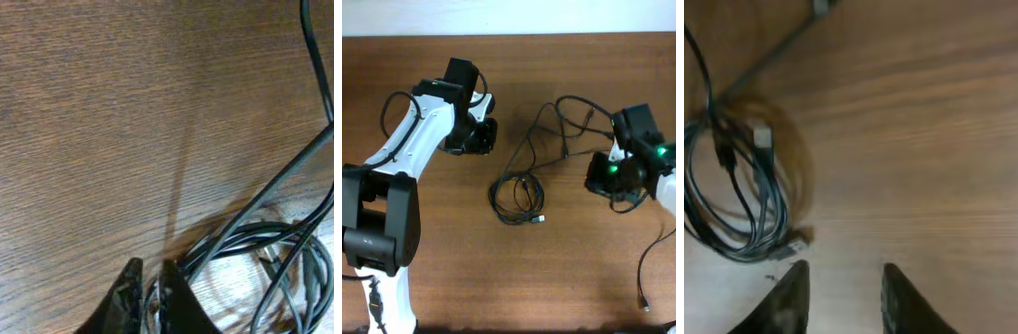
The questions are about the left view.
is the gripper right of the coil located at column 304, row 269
No
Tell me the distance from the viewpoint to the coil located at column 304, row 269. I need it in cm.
~19.8 centimetres
